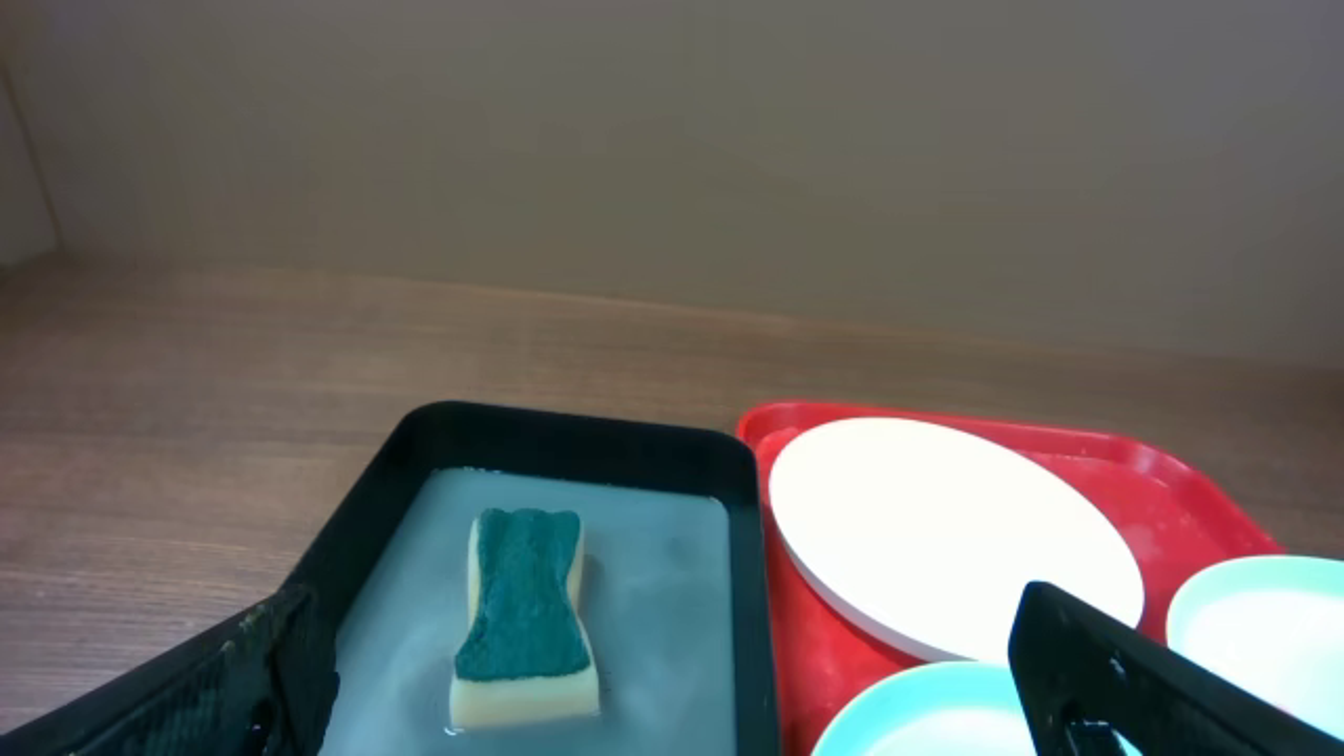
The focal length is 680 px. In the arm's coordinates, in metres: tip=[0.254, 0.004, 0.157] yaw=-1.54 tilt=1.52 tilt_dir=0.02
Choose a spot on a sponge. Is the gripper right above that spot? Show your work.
Sponge: pixel (521, 622)
Spot straight below the gripper: below the picture
Gap right in the picture ≈ -0.043 m
Gap up in the picture ≈ 0.116 m
Picture right, in the arm's axes = (cos(yaw), sin(yaw)) = (cos(-1.54), sin(-1.54)) = (0.031, -1.000)
Picture up, in the arm's axes = (-sin(yaw), cos(yaw)) = (1.000, 0.031)
Move = gap right * picture right + gap up * picture up = -0.043 * (0.031, -1.000) + 0.116 * (1.000, 0.031) = (0.115, 0.047) m
Target = tip + move = (0.254, 0.004) + (0.115, 0.047) = (0.369, 0.051) m
Distance to move = sqrt(0.115^2 + 0.047^2) = 0.124 m
Lined up (within 0.02 m)? 0.124 >= 0.02, so no
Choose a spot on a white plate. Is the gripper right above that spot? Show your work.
White plate: pixel (946, 526)
Spot straight below the gripper: below the picture
Gap right in the picture ≈ 0.170 m
Gap up in the picture ≈ 0.223 m
Picture right, in the arm's axes = (cos(yaw), sin(yaw)) = (cos(-1.54), sin(-1.54)) = (0.031, -1.000)
Picture up, in the arm's axes = (-sin(yaw), cos(yaw)) = (1.000, 0.031)
Move = gap right * picture right + gap up * picture up = 0.170 * (0.031, -1.000) + 0.223 * (1.000, 0.031) = (0.228, -0.163) m
Target = tip + move = (0.254, 0.004) + (0.228, -0.163) = (0.482, -0.159) m
Distance to move = sqrt(0.228^2 + (-0.163)^2) = 0.280 m
Lined up (within 0.02 m)? 0.280 >= 0.02, so no
